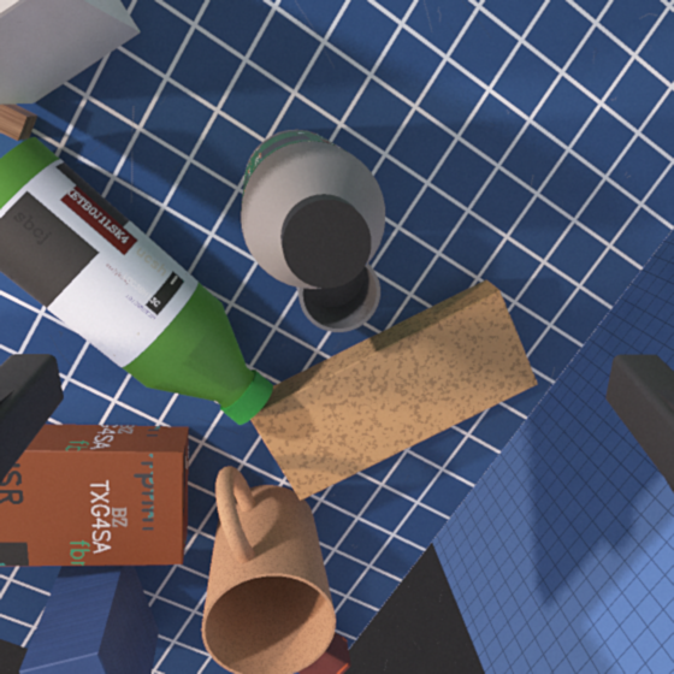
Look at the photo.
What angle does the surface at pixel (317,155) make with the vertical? 27°.
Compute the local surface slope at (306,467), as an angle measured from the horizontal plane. 0°.
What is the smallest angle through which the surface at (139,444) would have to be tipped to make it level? 90°.
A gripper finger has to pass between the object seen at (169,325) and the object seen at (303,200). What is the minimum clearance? 1.7 inches.
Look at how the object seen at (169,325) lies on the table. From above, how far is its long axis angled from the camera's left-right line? 46°.
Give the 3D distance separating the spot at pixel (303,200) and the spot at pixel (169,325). 5.3 inches.
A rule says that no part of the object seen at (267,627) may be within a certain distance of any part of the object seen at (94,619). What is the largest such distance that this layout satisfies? 2.2 inches.
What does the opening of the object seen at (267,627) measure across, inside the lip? 2.7 inches.
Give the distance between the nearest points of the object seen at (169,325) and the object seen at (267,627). 1.1 inches.
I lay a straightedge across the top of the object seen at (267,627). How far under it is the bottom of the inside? 3.3 inches.
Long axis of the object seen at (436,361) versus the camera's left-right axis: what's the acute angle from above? 26°.
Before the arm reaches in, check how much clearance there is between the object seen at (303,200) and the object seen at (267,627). 5.2 inches.
